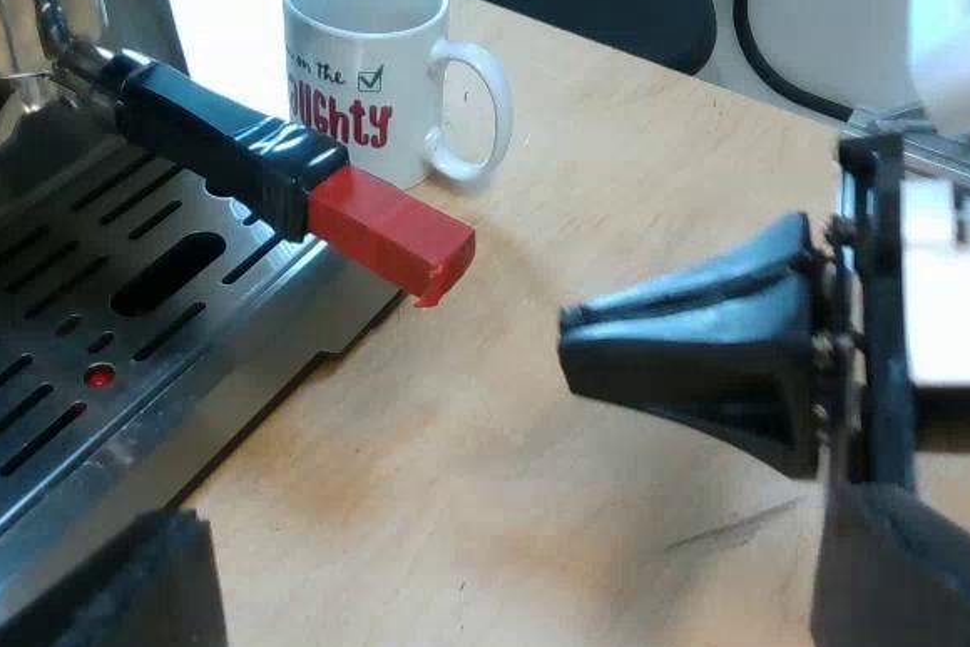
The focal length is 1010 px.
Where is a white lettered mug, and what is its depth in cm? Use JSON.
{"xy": [368, 62], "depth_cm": 47.5}
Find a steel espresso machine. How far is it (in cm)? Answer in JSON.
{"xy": [42, 388], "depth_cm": 35.7}
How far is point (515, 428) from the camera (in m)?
0.436
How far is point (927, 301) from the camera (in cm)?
22.8
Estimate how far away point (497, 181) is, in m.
0.556
